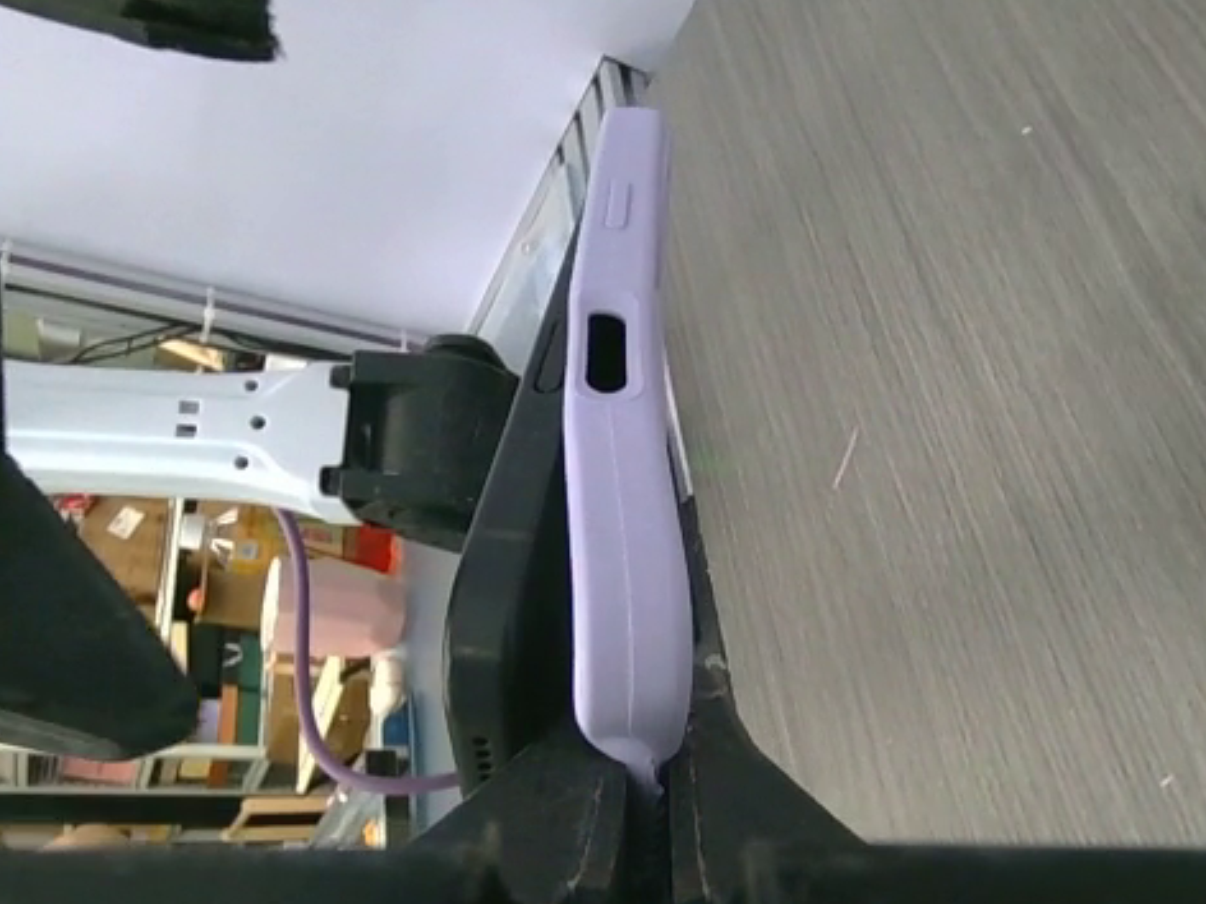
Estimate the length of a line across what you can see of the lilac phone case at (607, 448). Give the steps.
Real size ≈ 1.2 cm
Endpoints: (566, 450), (669, 446)
Size in pixels = √((669 - 566)² + (450 - 446)²) = 103 px
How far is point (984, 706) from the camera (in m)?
0.301
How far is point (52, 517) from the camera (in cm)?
16.6
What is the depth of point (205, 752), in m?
3.437
